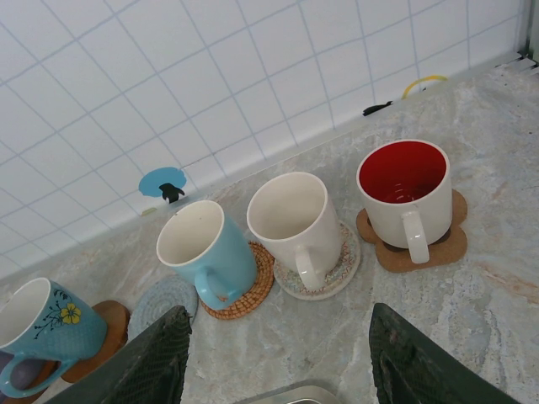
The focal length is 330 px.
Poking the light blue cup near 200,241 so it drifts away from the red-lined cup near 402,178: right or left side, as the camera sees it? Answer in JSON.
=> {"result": "right"}
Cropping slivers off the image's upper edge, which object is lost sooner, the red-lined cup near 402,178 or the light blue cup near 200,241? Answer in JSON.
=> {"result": "the red-lined cup"}
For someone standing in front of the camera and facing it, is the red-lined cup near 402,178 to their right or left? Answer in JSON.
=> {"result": "left"}
